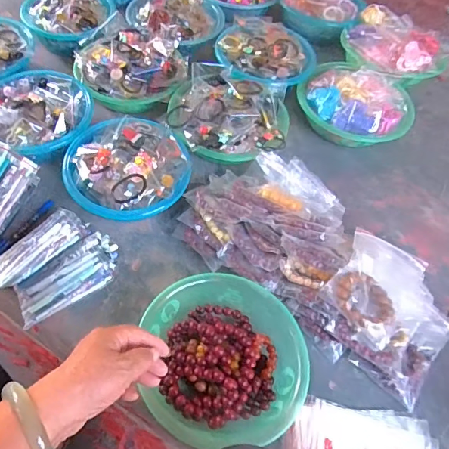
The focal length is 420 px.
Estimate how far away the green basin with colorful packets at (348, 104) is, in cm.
89.7
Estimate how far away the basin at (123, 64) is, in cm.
91.5
